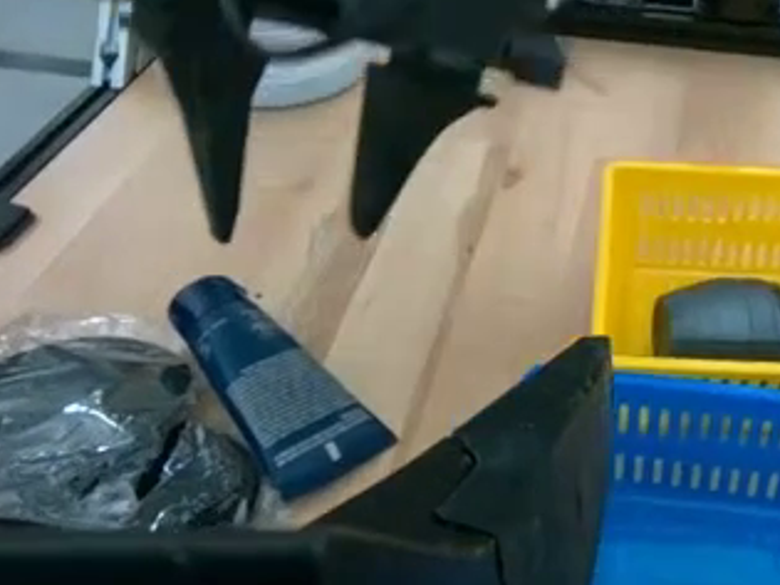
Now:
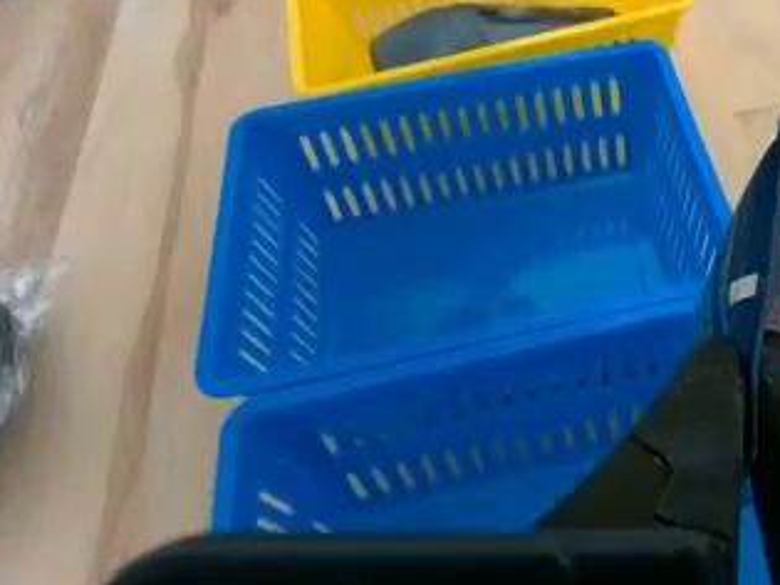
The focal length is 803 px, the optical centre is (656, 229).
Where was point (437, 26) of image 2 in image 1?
[734, 303]
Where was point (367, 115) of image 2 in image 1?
[654, 398]
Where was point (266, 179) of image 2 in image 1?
hidden
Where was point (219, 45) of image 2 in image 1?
[501, 218]
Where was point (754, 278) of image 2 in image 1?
moved
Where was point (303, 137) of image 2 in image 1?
hidden
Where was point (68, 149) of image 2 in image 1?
[344, 289]
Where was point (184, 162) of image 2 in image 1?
[443, 341]
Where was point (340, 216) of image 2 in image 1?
hidden
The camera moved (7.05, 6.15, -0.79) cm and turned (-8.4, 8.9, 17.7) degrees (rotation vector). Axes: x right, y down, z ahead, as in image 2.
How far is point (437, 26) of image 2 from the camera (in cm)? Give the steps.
In image 1: (734, 303)
Lens distortion: small
Corrected for the turn = (734, 303) rotated by (8.4, -8.9, -17.7) degrees = (611, 179)
Parallax in x = 611 - 437 = 174 px
Pixels from centre = 611 - 656 = -45 px
Depth = (focal length × move right - pixels from centre × move ahead) / parallax = (803 × 7.05 - (-45) × (-0.79)) / 174 = (5661.15 - 35.55) / 174 = 5625.6 / 174 = 32.3 cm
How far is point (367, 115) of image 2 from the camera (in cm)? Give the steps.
In image 1: (654, 398)
Lens distortion: small
Corrected for the turn = (654, 398) rotated by (8.4, -8.9, -17.7) degrees = (565, 292)
Parallax in x = 565 - 367 = 198 px
Pixels from centre = 565 - 656 = -91 px
Depth = (focal length × move right - pixels from centre × move ahead) / parallax = (803 × 7.05 - (-91) × (-0.79)) / 198 = (5661.15 - 71.89) / 198 = 5589.26 / 198 = 28.2 cm
